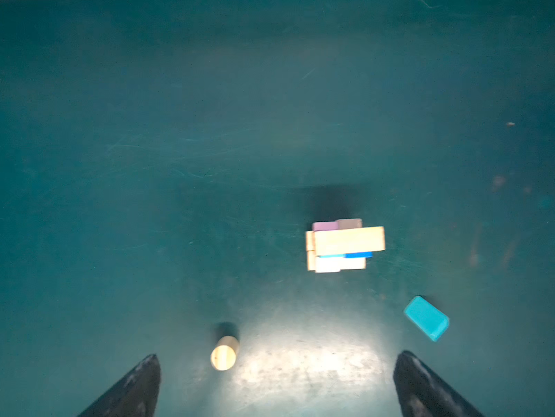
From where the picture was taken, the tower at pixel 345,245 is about 0.25 meters away.
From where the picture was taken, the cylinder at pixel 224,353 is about 0.28 meters away.
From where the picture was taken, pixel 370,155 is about 0.33 meters away.
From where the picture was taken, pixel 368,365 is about 0.31 meters away.
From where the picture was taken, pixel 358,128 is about 0.34 meters away.
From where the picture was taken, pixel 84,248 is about 0.33 meters away.
